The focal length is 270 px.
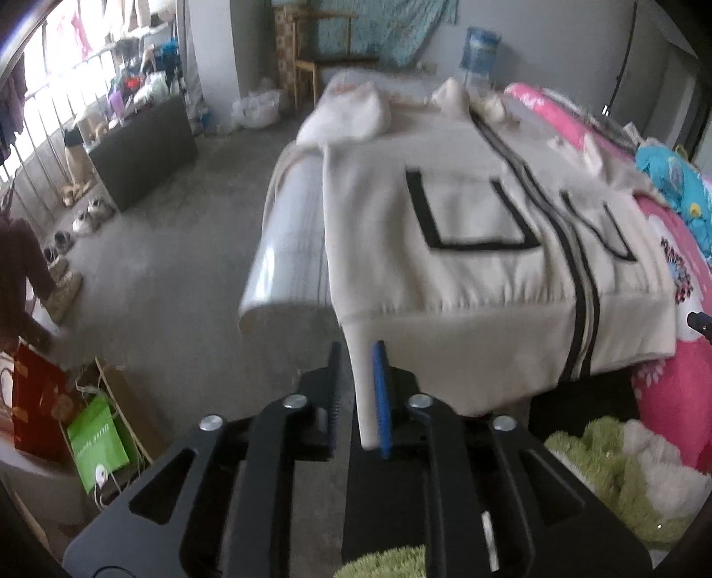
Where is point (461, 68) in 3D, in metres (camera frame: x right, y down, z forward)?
(0.762, -1.577, 1.439)

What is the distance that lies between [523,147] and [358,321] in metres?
0.465

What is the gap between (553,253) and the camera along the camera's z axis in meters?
0.223

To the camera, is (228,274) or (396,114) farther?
(228,274)

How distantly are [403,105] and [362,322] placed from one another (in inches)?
17.73

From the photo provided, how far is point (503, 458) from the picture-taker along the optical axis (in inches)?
2.04

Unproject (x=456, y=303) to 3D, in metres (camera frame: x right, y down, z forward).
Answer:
(0.072, 0.014, 0.190)

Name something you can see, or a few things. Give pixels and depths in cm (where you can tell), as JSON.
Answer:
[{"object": "green bag", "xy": [98, 440]}, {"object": "cream zip-up jacket", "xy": [467, 200], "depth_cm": 26.5}, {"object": "dark cabinet", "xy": [143, 151], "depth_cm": 89.4}]

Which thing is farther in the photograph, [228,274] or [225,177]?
[225,177]

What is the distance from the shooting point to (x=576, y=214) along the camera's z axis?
26.6 centimetres

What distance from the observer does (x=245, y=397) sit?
0.609 m

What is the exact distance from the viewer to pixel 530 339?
0.632 ft

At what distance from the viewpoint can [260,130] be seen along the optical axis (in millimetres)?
1364

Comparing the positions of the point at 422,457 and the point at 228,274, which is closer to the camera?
the point at 422,457

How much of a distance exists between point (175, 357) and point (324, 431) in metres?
0.793

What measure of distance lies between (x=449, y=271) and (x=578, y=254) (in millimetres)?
169

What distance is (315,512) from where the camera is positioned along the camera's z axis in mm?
466

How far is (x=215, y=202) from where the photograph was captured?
99.8cm
